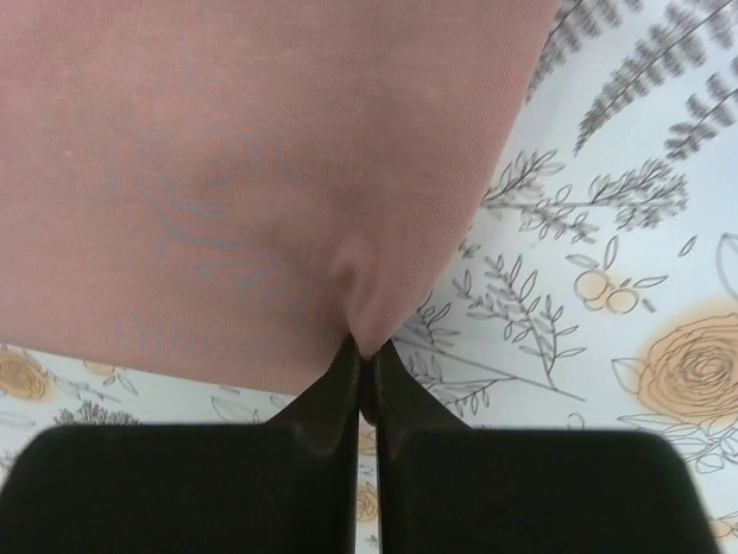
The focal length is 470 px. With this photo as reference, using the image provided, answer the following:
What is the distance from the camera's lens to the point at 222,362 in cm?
15.8

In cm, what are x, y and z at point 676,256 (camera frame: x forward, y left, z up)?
(12.3, -8.2, 0.6)

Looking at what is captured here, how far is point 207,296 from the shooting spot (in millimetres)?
147

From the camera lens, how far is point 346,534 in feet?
0.211

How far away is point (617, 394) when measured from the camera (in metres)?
0.147

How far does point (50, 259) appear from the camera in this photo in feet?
0.478

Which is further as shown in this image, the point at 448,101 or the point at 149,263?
the point at 149,263

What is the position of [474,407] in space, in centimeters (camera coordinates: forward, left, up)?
(15.9, -3.6, -4.5)

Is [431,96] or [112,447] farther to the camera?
[431,96]

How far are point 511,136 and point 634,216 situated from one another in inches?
1.53

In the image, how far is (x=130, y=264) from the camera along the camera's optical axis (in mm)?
144

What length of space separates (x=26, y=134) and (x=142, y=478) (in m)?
0.134

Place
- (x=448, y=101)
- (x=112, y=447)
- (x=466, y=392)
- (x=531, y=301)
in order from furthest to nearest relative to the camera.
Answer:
1. (x=466, y=392)
2. (x=531, y=301)
3. (x=448, y=101)
4. (x=112, y=447)

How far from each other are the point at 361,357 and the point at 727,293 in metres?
0.102

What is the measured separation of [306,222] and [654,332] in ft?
0.347

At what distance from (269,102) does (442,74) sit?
0.141 ft

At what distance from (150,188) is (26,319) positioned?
0.234 feet

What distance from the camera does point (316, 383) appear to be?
3.99 inches

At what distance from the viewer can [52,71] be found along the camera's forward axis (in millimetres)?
119

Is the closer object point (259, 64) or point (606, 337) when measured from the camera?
point (259, 64)

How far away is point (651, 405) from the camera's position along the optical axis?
0.484 feet

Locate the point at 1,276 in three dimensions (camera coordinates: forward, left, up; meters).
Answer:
(0.149, 0.118, 0.000)

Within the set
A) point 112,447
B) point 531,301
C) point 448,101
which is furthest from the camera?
point 531,301
